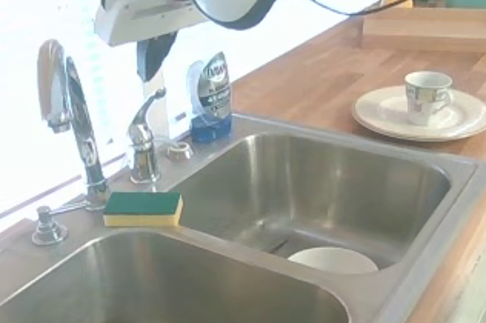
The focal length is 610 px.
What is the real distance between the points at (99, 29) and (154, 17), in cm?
7.0
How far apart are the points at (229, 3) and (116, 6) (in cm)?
17.4
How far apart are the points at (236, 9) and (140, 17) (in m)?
0.185
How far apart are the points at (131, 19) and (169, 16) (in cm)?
6.1
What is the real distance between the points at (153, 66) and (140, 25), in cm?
10.5
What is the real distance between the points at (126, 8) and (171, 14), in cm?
7.9
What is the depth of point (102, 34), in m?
0.728
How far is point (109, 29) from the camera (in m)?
0.716
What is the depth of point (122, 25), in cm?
72.1
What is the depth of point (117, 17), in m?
0.705
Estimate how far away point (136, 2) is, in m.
0.703
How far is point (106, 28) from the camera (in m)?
0.718
